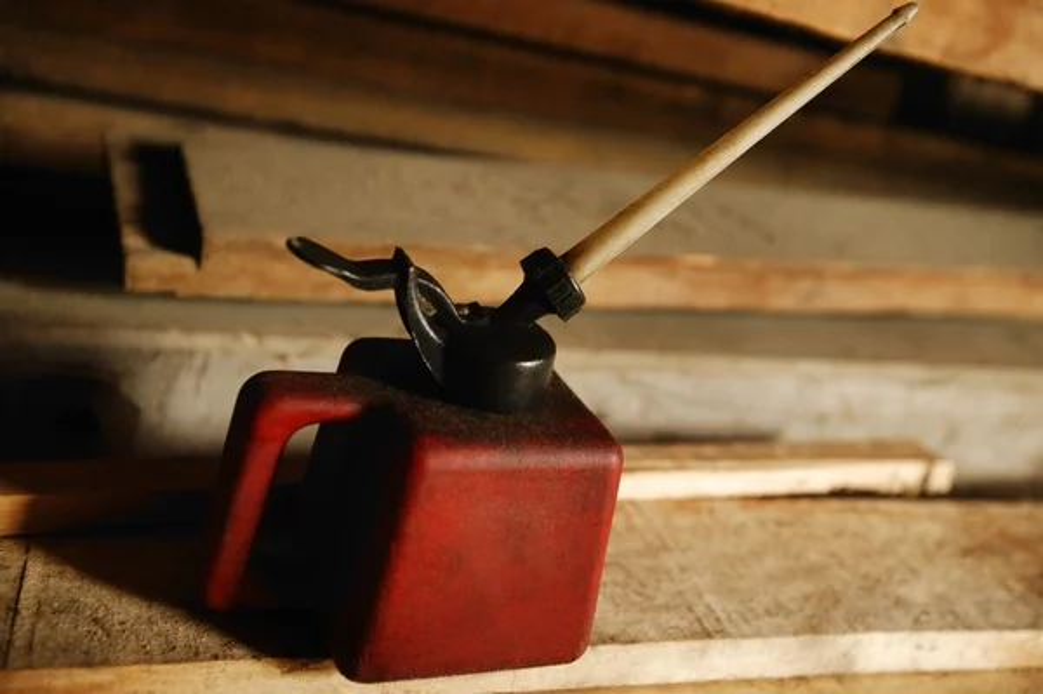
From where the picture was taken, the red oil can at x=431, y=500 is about 0.601 m away.
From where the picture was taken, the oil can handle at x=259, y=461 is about 0.608 m away.
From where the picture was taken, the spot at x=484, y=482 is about 0.607 m away.
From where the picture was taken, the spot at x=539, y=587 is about 0.634 m away.
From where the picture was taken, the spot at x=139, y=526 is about 0.704 m away.
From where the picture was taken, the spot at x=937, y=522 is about 0.818 m away.
